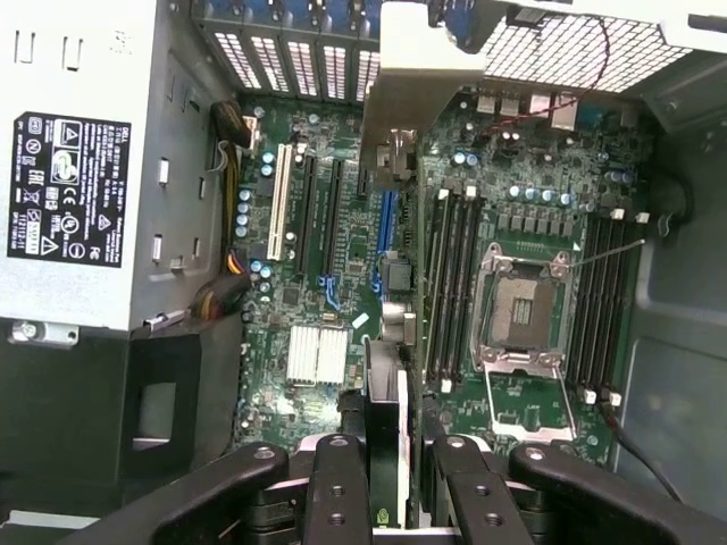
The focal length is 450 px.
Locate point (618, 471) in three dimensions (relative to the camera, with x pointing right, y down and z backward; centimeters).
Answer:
(20.7, 15.7, -35.7)

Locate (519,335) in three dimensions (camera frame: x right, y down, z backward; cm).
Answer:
(12.5, 4.5, -35.3)

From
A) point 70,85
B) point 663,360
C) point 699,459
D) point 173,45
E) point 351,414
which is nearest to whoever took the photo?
point 351,414

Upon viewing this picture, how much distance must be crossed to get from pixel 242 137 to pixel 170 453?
0.619 ft

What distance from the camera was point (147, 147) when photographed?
0.661 ft

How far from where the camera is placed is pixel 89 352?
199 mm

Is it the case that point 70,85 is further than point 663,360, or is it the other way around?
point 663,360

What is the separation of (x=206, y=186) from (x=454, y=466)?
247 mm

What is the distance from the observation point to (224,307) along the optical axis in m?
0.28

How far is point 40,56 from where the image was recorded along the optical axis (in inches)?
7.55

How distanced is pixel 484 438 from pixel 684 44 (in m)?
0.29

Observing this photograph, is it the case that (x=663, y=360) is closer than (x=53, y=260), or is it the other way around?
(x=53, y=260)

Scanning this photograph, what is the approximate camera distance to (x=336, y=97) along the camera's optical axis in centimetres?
32.4

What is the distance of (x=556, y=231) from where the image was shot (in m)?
0.34

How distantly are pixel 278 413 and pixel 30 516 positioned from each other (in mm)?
166

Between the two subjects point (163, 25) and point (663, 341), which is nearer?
point (163, 25)

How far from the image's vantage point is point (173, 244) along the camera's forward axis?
0.24 m

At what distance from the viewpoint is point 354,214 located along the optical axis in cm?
34.5

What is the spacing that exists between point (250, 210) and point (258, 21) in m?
0.14

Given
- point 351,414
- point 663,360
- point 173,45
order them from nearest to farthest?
point 351,414 → point 173,45 → point 663,360

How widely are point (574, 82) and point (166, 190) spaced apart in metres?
0.27

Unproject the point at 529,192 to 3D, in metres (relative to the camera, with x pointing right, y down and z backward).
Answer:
(0.129, -0.066, -0.343)

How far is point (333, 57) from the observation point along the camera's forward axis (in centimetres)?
25.9
